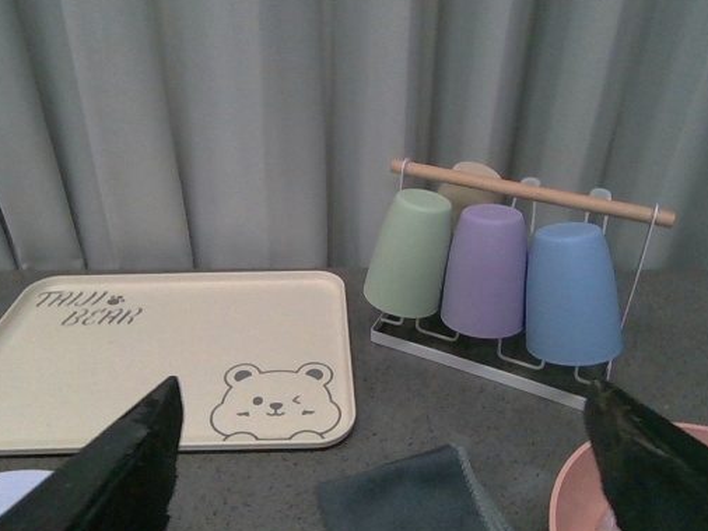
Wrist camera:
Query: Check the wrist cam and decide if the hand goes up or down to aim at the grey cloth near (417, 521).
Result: down
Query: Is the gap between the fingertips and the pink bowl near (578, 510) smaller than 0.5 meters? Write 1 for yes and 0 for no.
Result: 1
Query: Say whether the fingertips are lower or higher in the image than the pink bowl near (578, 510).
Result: higher
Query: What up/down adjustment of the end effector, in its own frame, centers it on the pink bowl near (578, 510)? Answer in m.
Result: 0.236 down
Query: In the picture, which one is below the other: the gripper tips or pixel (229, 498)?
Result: pixel (229, 498)
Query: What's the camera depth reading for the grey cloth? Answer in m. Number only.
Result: 0.395
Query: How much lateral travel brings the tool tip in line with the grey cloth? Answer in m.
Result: 0.056 to the right
